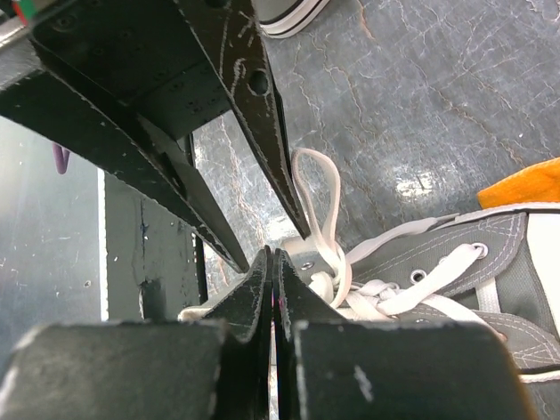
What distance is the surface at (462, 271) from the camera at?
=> From the lens, the surface at (462, 271) is about 16.5 centimetres away.
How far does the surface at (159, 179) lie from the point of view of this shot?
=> The surface at (159, 179) sits 13.6 centimetres from the camera.
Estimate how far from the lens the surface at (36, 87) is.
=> The photo places the surface at (36, 87) at a depth of 9.6 centimetres.
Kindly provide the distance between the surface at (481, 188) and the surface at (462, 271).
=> Straight-line distance, the surface at (481, 188) to the surface at (462, 271): 8.2 centimetres.
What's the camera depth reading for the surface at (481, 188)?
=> The z-distance from the camera to the surface at (481, 188) is 22.1 centimetres.
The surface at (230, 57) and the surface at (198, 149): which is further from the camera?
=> Of the two, the surface at (230, 57) and the surface at (198, 149), the farther is the surface at (198, 149).
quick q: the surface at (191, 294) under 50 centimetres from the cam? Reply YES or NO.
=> YES.
